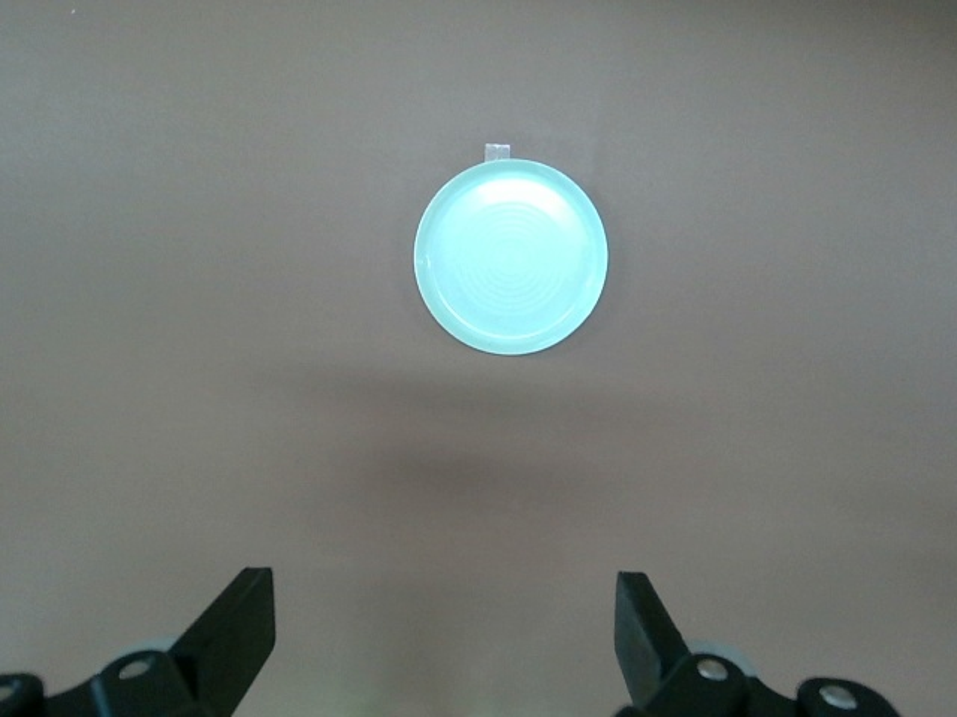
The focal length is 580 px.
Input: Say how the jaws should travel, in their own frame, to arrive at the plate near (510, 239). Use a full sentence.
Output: The fingertips will meet the plate near (510, 239) after a gripper-frame move of 0.036 m to the right, 0.148 m up and 0.409 m forward.
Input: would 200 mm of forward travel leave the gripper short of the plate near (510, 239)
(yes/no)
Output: yes
